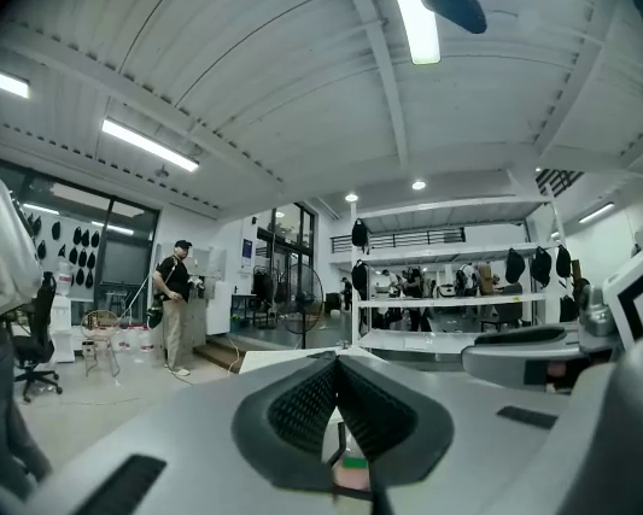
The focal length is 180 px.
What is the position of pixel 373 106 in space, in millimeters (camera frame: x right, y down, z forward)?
(486, -1506, 1480)

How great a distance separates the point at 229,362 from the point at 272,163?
2860 millimetres

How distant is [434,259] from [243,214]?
3.442 meters

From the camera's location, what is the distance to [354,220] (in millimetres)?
1744

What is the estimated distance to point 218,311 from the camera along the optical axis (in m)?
3.164

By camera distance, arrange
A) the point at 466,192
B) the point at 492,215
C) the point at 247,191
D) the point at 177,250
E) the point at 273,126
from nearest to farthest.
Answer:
the point at 492,215 → the point at 273,126 → the point at 177,250 → the point at 247,191 → the point at 466,192

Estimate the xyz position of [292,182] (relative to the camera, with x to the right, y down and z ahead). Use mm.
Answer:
(-483, -1234, 2894)

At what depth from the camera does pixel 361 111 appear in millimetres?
1558

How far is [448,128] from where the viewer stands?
153.3cm

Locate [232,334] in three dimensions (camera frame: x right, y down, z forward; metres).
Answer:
(-1.764, 1.488, 3.213)

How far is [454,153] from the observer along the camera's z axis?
5.836 ft

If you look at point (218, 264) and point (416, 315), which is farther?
point (218, 264)

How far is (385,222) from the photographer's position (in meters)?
1.886

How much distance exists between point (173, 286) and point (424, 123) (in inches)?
137.07

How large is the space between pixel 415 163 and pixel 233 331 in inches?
166.91

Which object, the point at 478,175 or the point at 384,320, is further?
the point at 478,175

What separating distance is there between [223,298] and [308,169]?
279.8cm

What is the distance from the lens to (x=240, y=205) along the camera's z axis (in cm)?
352.6

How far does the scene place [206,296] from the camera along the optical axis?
3.016m

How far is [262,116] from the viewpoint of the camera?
1628 millimetres

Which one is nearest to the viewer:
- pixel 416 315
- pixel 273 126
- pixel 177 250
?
pixel 273 126

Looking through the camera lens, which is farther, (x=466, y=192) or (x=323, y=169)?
(x=466, y=192)

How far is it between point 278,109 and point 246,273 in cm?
374.9
